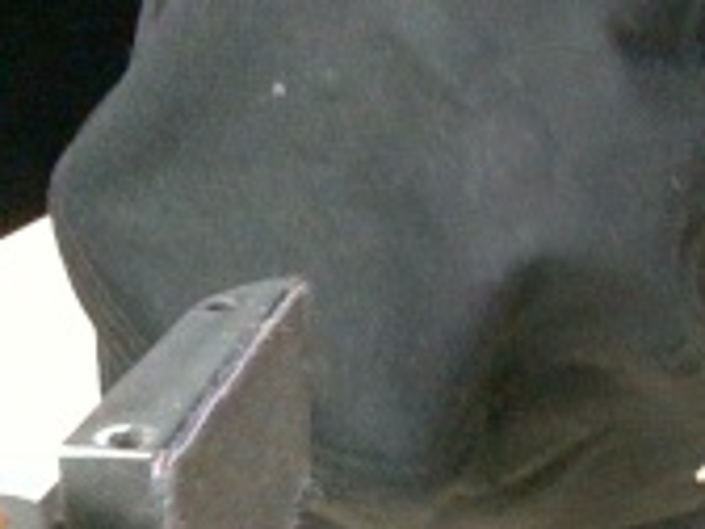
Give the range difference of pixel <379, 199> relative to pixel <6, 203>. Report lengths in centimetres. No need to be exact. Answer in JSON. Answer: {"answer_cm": -106}
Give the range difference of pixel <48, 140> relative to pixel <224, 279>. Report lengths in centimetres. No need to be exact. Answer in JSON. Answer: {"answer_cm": 102}
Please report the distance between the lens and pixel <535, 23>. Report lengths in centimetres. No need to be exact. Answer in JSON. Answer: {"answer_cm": 17}
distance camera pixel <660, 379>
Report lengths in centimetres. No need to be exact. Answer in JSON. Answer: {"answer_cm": 18}
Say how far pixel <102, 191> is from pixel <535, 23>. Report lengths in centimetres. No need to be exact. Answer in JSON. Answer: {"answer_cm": 10}
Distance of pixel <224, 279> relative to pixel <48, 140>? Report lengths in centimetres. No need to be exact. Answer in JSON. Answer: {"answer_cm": 109}
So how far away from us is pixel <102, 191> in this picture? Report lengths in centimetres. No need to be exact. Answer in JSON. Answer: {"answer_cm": 20}
